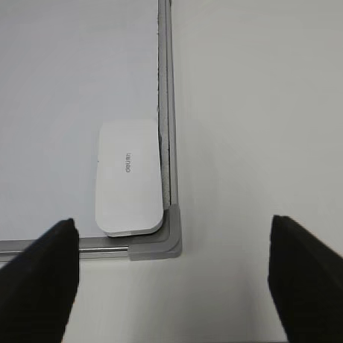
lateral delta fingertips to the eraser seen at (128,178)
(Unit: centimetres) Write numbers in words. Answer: three centimetres to the left
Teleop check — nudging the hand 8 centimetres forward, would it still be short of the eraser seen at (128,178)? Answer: yep
